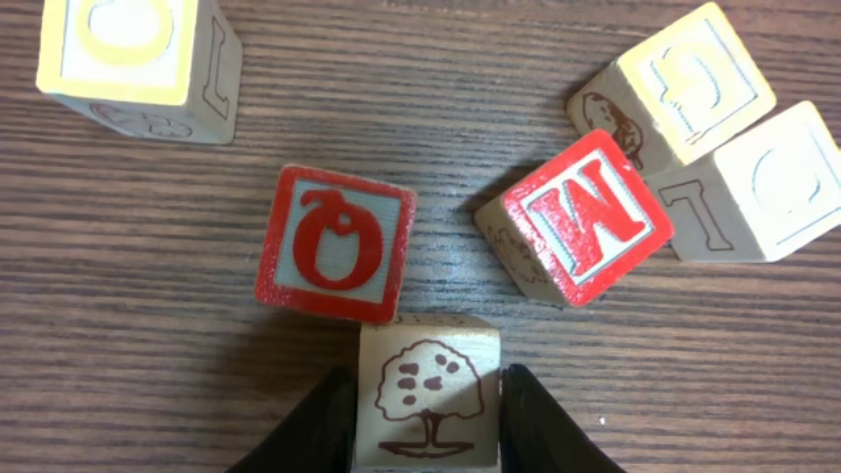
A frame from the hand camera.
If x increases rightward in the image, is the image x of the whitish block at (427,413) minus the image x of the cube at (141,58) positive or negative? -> Positive.
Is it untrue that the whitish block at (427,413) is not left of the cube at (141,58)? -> No.
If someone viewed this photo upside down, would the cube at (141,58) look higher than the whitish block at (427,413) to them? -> No.
